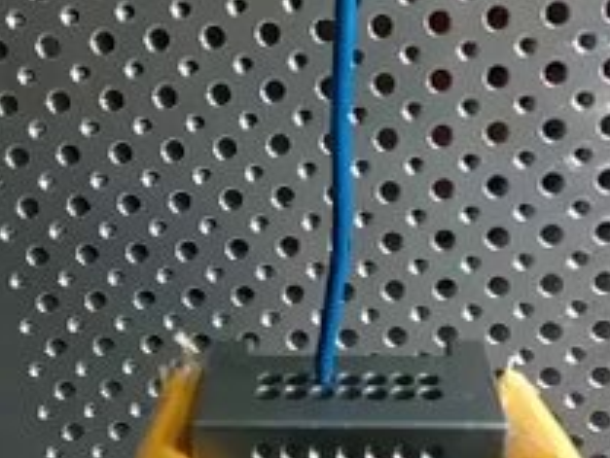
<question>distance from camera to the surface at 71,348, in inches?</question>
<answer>14.4 inches</answer>
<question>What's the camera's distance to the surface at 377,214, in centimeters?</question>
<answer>33.3 centimeters</answer>
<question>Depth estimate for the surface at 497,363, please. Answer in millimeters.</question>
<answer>348 millimeters</answer>
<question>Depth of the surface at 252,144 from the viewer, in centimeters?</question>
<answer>33.0 centimeters</answer>
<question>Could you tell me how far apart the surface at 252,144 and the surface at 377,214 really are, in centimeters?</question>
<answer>5.4 centimeters</answer>
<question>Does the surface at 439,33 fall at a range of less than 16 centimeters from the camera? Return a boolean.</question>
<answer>false</answer>
